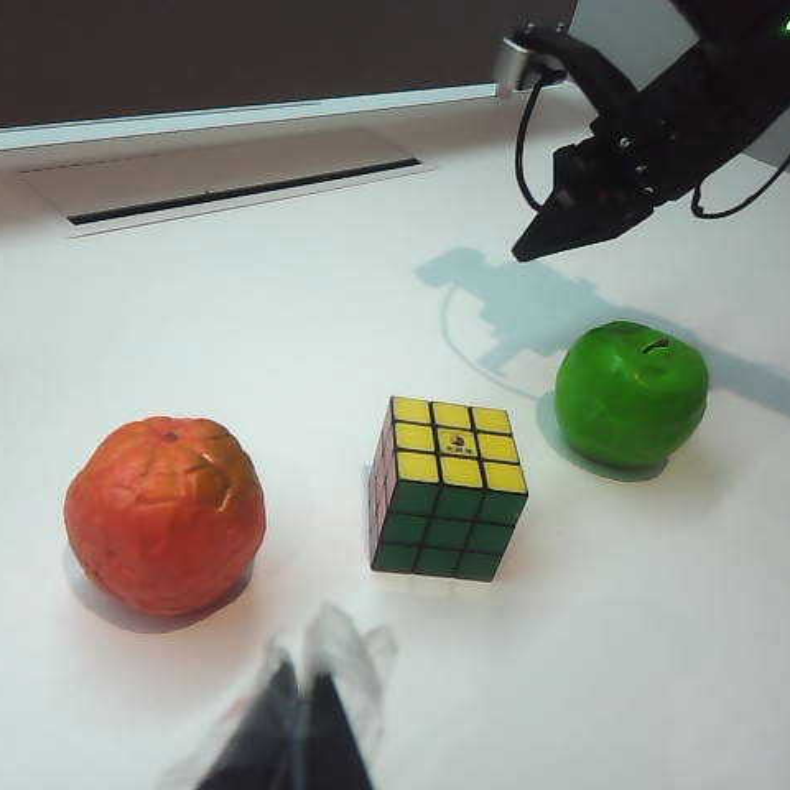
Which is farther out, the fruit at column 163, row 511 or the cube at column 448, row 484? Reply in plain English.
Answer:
Between the fruit at column 163, row 511 and the cube at column 448, row 484, the object deeper in the scene is the cube.
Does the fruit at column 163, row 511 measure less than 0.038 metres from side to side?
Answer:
nope
